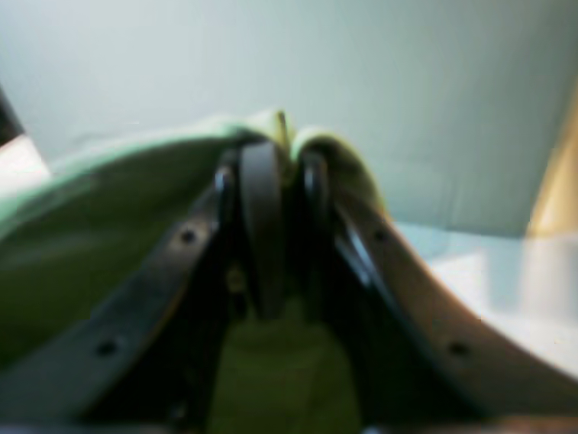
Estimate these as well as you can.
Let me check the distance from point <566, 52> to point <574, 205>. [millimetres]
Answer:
263 millimetres.
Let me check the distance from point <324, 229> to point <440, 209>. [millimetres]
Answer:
486 millimetres.
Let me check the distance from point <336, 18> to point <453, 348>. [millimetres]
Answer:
442 millimetres.
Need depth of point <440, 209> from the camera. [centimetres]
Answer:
54.1 centimetres.
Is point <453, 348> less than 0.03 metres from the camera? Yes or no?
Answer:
No.
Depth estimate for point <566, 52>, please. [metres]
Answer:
0.389 metres.
